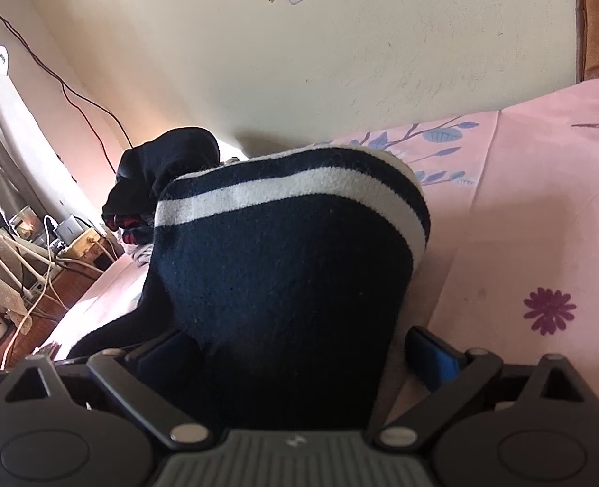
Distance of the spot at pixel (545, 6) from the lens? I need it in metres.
I'd estimate 0.209 metres.
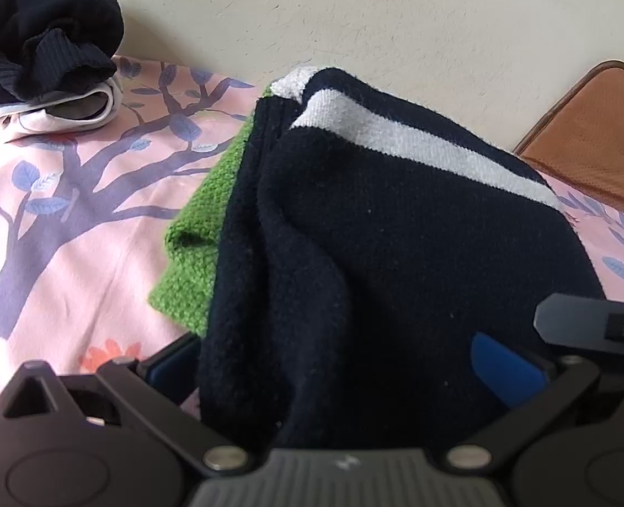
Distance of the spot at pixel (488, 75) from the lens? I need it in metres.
I'd estimate 0.409 metres.
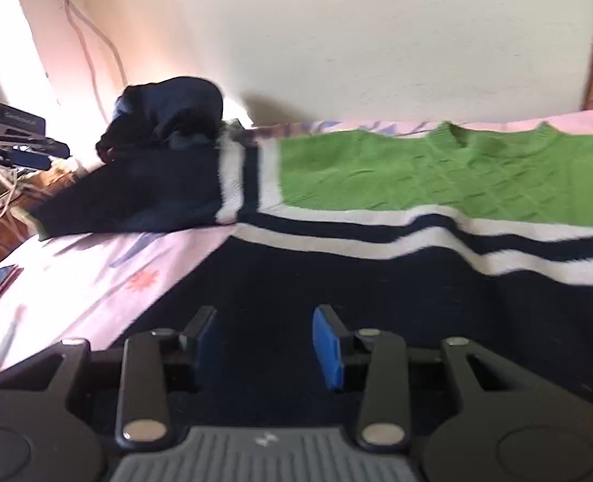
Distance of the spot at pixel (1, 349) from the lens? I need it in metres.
I'd estimate 0.264 metres.
